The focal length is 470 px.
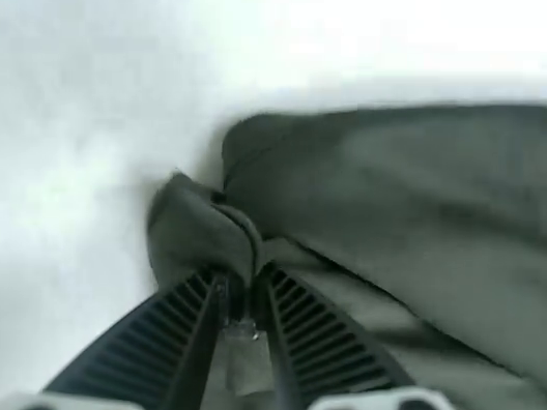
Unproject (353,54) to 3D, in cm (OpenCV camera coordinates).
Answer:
(2.9, -5.5, 17.0)

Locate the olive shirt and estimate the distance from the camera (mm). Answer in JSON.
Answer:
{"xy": [402, 213], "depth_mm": 174}

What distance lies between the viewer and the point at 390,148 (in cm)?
16.8

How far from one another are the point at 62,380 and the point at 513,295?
165 mm

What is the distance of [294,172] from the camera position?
0.17 meters

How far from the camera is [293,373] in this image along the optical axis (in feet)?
0.29

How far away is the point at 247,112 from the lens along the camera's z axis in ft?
0.56

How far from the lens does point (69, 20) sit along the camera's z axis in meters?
0.16

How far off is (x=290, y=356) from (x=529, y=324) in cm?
13.5

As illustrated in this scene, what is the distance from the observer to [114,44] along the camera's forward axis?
0.16m

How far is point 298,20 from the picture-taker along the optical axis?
166 mm

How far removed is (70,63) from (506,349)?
0.20 metres

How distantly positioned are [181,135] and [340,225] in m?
0.07

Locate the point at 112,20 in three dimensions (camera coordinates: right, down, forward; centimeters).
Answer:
(-5.6, -6.4, 16.1)

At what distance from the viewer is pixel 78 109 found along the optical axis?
166 mm
